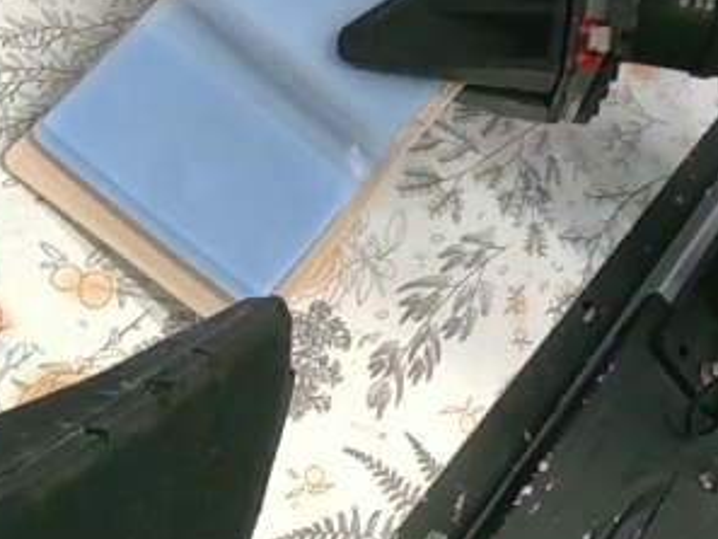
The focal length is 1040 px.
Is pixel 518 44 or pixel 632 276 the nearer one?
pixel 518 44

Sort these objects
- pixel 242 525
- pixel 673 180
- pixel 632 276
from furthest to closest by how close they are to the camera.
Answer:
pixel 673 180
pixel 632 276
pixel 242 525

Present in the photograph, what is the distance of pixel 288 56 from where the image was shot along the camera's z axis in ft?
1.236

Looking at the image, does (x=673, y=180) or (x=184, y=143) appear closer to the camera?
(x=184, y=143)

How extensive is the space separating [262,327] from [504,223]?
350mm

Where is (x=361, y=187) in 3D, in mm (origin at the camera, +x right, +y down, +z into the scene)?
(2, -31, 395)

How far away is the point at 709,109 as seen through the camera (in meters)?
0.594

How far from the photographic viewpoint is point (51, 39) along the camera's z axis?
15.98 inches

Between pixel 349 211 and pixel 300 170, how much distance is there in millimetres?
51

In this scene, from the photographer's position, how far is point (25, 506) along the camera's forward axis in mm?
93

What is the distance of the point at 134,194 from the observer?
1.284 ft

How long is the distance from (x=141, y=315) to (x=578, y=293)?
0.682 ft

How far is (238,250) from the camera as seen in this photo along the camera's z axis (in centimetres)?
39.2

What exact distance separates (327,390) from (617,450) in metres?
0.146

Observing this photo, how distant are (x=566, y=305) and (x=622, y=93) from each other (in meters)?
0.142

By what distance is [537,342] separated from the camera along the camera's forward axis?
18.65 inches

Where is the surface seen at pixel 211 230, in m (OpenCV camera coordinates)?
(-0.050, -0.015, 0.393)

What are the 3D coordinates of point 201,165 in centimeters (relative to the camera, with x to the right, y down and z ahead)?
(-5.3, -3.8, 39.2)

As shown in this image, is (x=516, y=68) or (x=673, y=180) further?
(x=673, y=180)

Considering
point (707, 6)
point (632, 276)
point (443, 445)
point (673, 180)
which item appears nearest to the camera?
point (707, 6)

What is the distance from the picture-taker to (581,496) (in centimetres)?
45.8

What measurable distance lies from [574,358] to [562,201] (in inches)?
3.11

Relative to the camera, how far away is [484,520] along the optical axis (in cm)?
43.4
